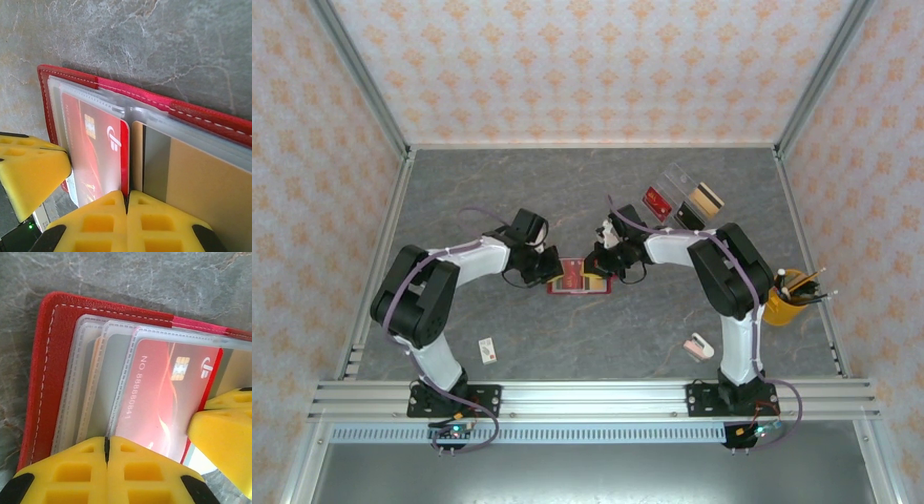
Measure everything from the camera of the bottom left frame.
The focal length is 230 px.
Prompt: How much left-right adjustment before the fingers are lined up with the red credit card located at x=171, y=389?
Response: Right by 2.9 cm

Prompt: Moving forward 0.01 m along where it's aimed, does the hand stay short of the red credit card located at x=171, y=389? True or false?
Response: True

